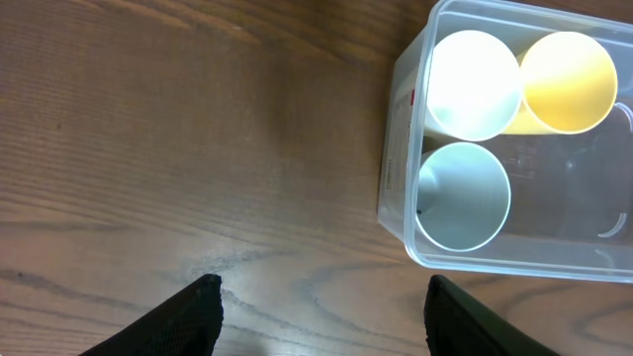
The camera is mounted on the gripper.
- What's the left-right separation from the fingertips to the yellow cup seen at x=568, y=68?
[1] right: 19.6 cm
[2] left: 19.6 cm
- 1
- What depth does the camera see the container seen at x=564, y=238 at?
[1] 33.8 cm
[2] 11.9 cm
[3] 7.0 cm
[4] 20.0 cm
- 1
- How much lateral travel brings the tool tip in line with the container seen at x=564, y=238?
[1] left: 26.1 cm
[2] right: 26.1 cm
- 2
- How far ahead of the fingertips is the yellow cup seen at x=568, y=68, measured along the gripper's pointing direction?
[1] 19.2 cm
[2] 9.6 cm
[3] 4.8 cm
[4] 2.4 cm
- 1
